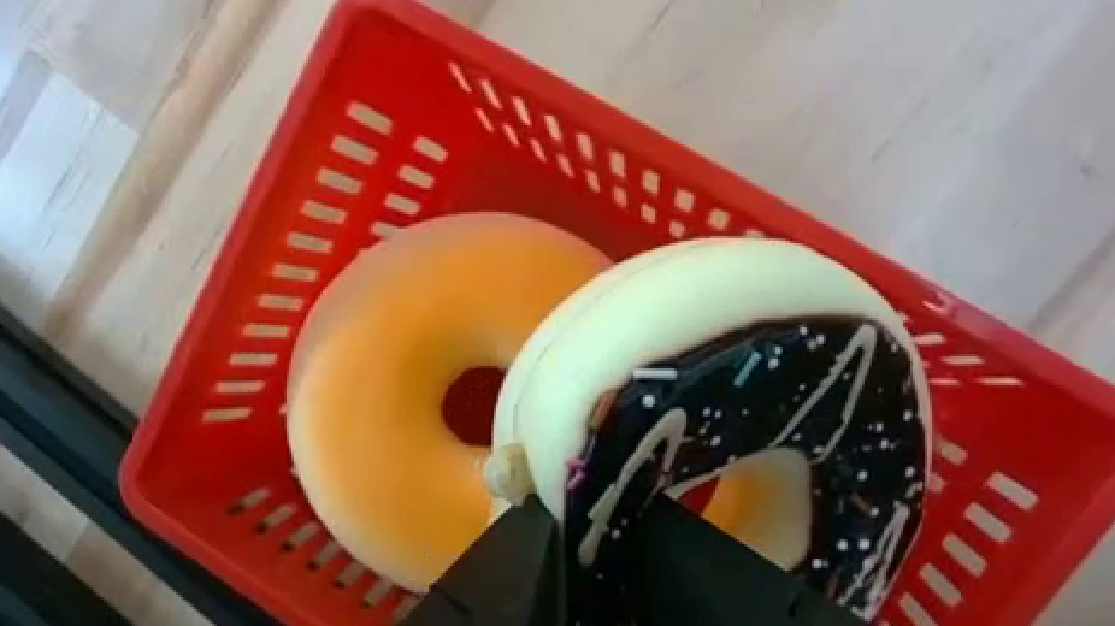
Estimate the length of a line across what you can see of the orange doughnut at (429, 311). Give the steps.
Real span ≈ 7.3 cm
Edges: (339, 540), (494, 213)
Apparent span = √((494 - 339)² + (540 - 213)²) = 362 px
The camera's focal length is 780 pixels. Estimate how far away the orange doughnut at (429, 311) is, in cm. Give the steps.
Depth = focal length · real span / apparent span = 780 · 7.3 / 362 = 15.7 cm
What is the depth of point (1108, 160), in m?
0.163
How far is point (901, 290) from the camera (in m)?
0.128
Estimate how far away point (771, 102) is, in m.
0.176
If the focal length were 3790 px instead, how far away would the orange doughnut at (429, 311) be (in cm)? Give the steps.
Depth = focal length · real span / apparent span = 3790 · 7.3 / 362 = 76.4 cm
